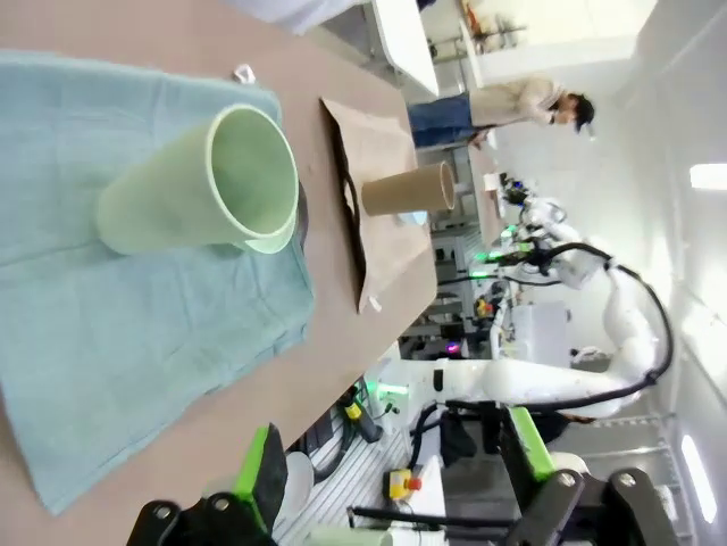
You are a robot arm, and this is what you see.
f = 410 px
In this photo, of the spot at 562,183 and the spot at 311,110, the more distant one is the spot at 562,183.
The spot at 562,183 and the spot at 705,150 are 1.67 metres apart.
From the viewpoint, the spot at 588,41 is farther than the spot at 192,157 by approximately 3.02 metres.
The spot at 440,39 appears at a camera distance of 3.71 metres.
